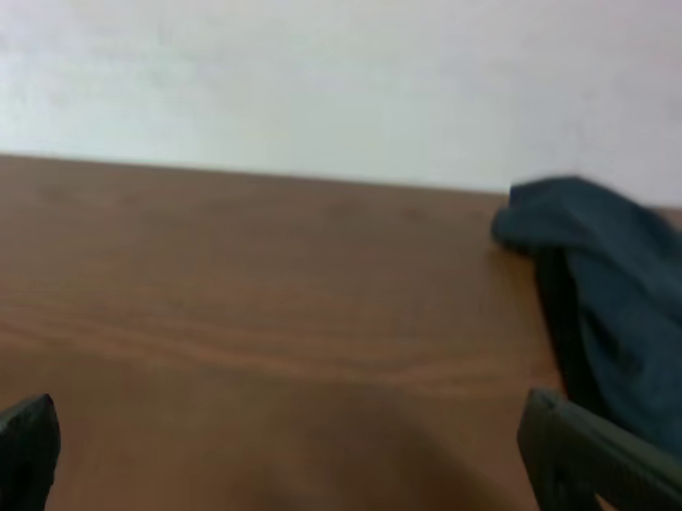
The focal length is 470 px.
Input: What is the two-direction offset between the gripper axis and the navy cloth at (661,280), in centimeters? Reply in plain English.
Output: Go 30.1cm to the right and 10.0cm down.
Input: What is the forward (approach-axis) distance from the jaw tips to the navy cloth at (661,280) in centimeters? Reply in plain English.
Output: Something like 26.5cm.
